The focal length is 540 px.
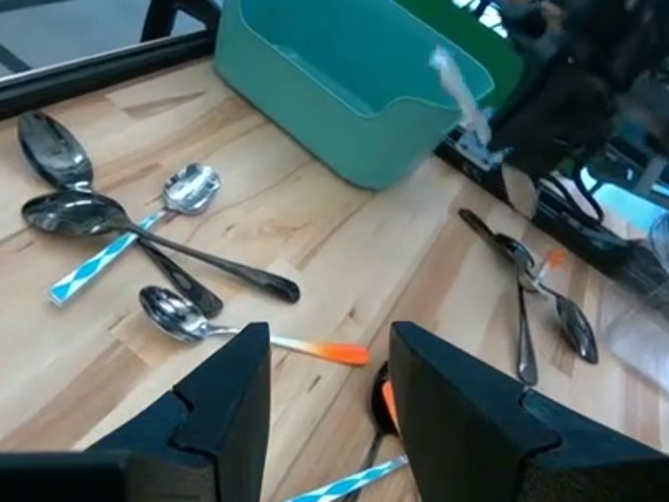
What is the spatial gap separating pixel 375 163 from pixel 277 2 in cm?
25.6

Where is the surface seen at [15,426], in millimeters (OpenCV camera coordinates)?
(-162, 90, 257)

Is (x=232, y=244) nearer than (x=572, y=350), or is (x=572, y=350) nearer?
(x=232, y=244)

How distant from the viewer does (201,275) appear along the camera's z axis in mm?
380

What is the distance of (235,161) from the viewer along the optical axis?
487 mm

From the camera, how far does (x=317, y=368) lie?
373mm

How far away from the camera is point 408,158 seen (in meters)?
0.528

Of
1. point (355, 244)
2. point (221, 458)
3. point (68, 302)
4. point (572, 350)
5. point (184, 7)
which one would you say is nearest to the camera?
point (221, 458)

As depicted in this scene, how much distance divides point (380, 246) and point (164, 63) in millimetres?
287

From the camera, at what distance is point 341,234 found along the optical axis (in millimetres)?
488

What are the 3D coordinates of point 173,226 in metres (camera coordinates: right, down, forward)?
(-0.123, -0.019, 0.400)

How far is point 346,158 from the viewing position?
52.6cm

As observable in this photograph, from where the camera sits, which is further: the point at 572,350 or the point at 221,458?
the point at 572,350

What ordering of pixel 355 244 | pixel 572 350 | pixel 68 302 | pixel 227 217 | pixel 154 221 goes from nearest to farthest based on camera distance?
pixel 68 302, pixel 154 221, pixel 227 217, pixel 355 244, pixel 572 350

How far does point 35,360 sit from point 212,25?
0.442m

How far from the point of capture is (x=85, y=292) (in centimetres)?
32.7

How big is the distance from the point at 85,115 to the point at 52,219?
135 mm

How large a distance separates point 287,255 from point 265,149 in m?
0.136

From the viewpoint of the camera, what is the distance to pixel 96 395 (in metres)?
0.287

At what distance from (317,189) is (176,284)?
7.77 inches

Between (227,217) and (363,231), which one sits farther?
(363,231)

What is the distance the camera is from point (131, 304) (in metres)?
0.338

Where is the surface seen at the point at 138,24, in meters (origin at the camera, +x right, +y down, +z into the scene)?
(-0.846, -0.978, 2.236)
